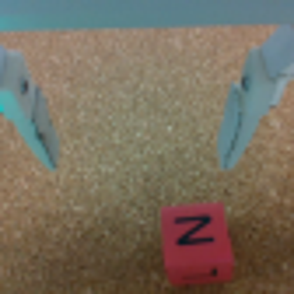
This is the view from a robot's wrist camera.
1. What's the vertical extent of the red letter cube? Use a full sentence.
The red letter cube rises 3 cm from the tabletop.
